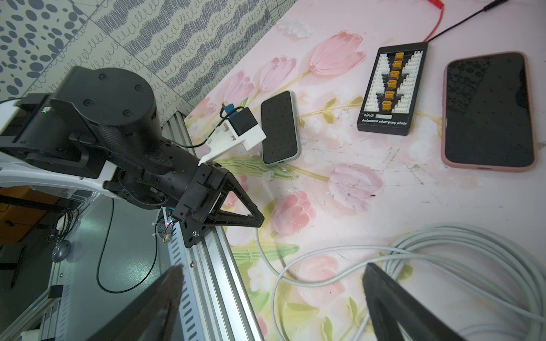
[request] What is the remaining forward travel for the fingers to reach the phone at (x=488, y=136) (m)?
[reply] 0.153 metres along the approach axis.
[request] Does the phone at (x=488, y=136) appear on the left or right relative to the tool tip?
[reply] That's right.
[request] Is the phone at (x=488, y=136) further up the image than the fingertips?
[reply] Yes.
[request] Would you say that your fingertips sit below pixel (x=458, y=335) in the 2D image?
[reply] No.
